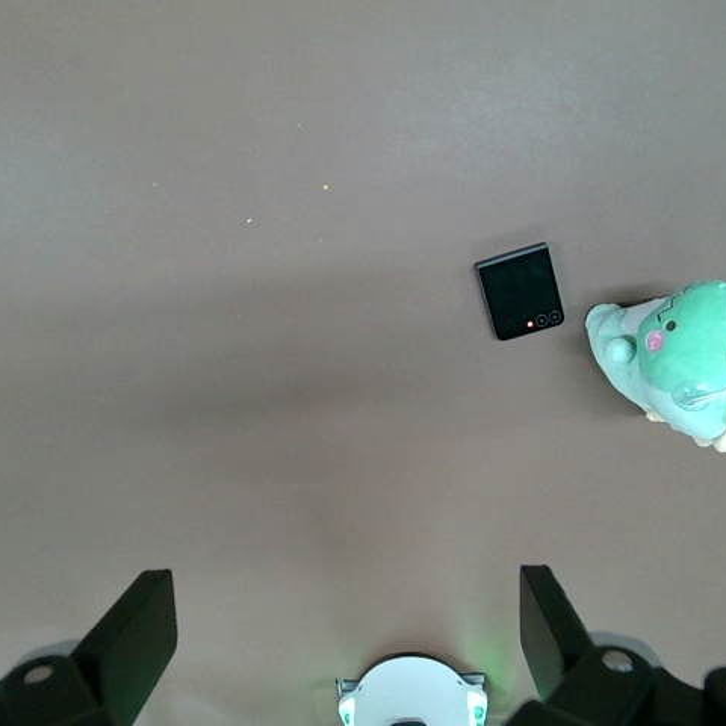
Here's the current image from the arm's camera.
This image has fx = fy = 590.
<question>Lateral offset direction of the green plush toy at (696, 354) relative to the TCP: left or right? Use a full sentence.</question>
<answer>The lateral correction needed for the green plush toy at (696, 354) is to the right.</answer>
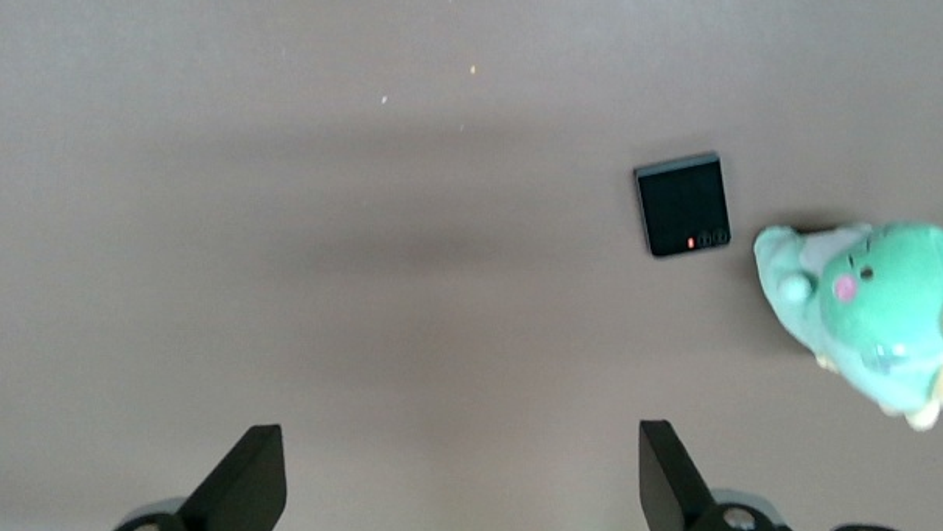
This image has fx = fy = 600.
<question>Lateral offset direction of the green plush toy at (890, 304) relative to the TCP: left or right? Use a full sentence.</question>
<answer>The lateral correction needed for the green plush toy at (890, 304) is to the right.</answer>
